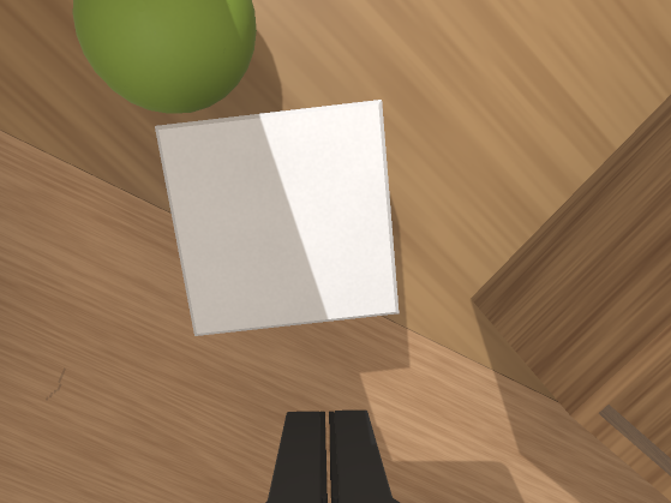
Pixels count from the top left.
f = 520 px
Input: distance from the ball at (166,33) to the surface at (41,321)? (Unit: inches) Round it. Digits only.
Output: 4
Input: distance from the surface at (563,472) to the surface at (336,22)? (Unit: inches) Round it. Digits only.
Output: 6
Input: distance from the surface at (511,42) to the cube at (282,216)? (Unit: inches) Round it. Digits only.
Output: 3
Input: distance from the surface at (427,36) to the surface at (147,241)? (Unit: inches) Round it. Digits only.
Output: 4
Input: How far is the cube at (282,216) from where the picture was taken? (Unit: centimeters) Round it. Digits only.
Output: 11
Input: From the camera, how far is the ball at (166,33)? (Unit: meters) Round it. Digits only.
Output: 0.10
